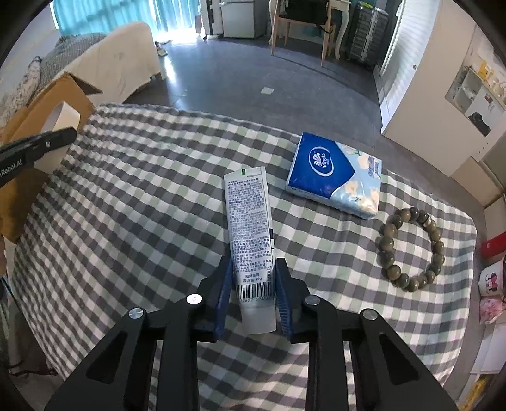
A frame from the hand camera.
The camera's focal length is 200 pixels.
To set a sponge in the same half of the image as the blue tissue pack, should the robot put it in the right or left half?
a) right
b) left
a
If something struck the blue tissue pack on its left as seen in the photo, would the blue tissue pack move toward the middle or the edge of the frame?
a) the middle
b) the edge
b
Between the cloth at [125, 227] and the image centre, which has the larger pixel x-coordinate, the centre or the object?
a) the object
b) the centre
b
